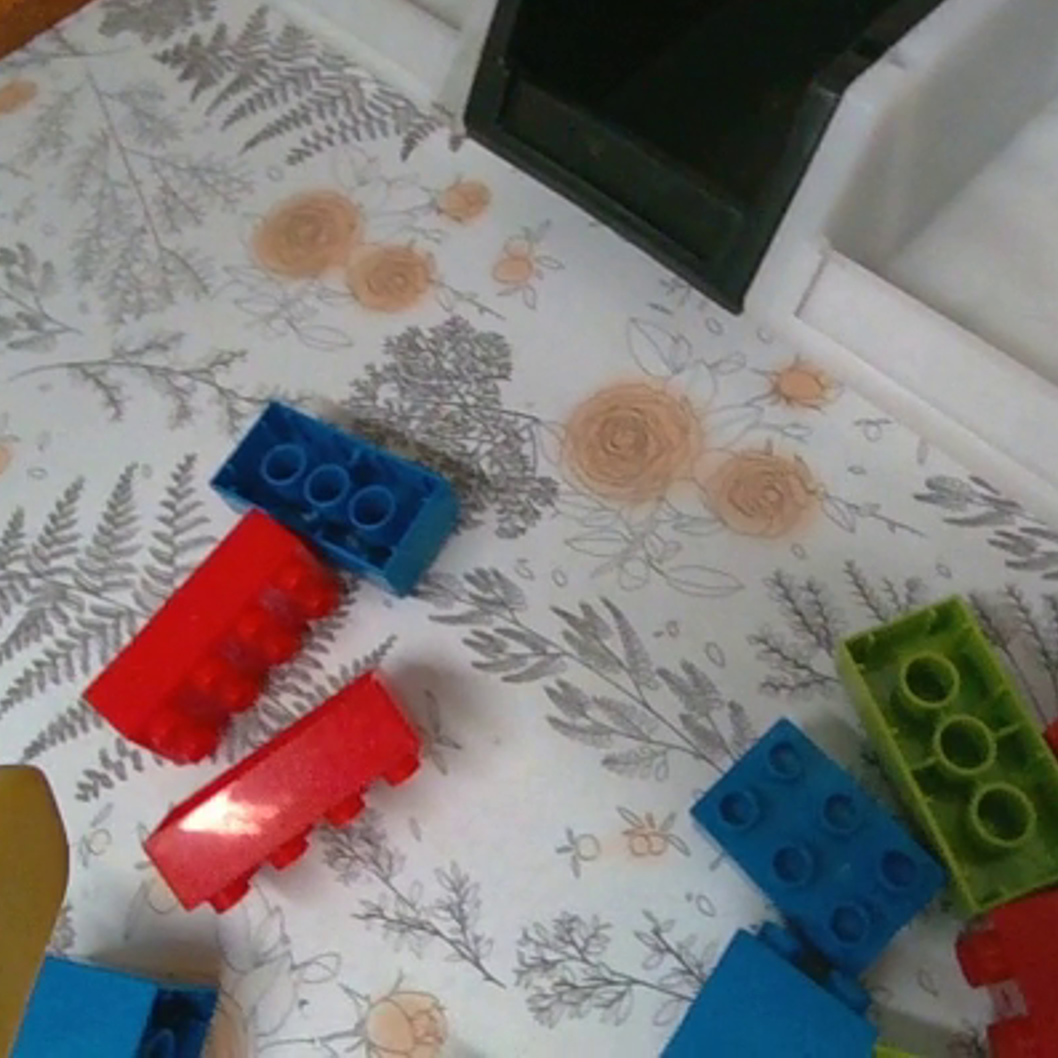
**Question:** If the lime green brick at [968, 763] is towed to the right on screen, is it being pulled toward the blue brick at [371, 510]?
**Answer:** No

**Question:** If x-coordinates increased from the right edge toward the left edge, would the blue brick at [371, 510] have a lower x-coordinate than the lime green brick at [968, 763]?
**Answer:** No

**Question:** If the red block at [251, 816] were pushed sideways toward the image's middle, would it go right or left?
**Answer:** Right

